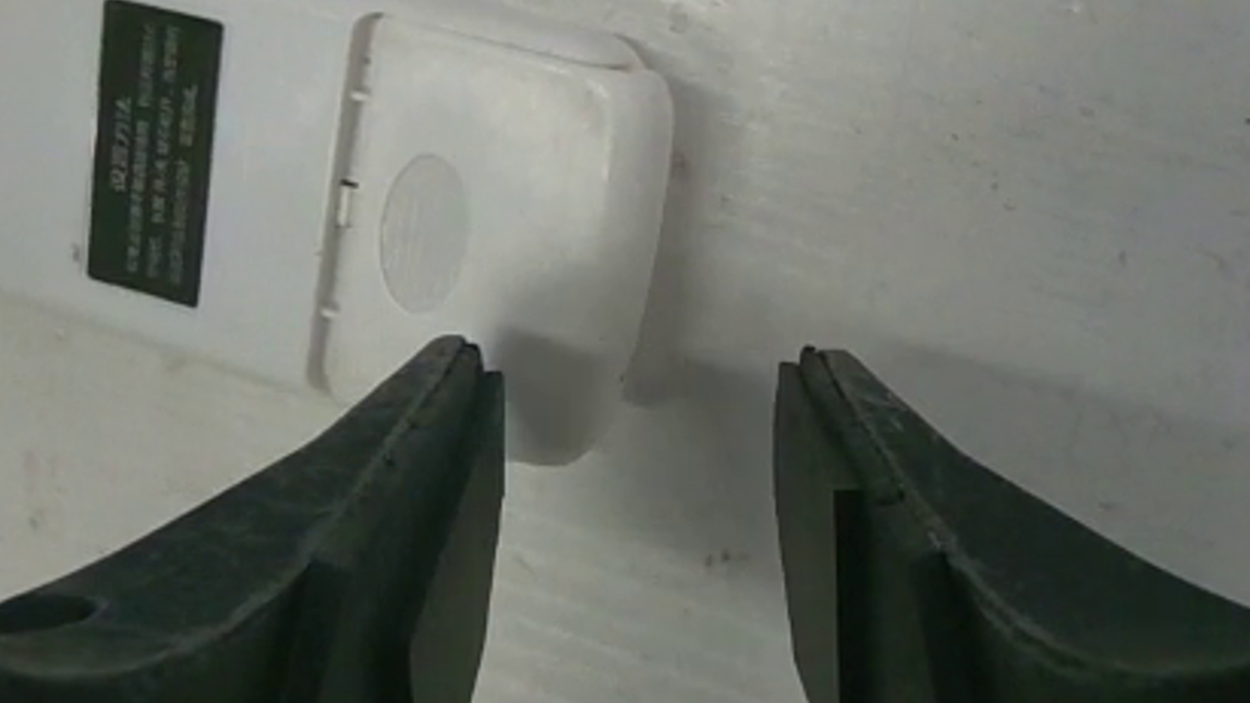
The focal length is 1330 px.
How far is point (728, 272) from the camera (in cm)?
16.8
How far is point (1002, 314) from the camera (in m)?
0.160
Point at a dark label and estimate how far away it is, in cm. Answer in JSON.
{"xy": [156, 47], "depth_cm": 16.2}
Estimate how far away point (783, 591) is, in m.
0.174
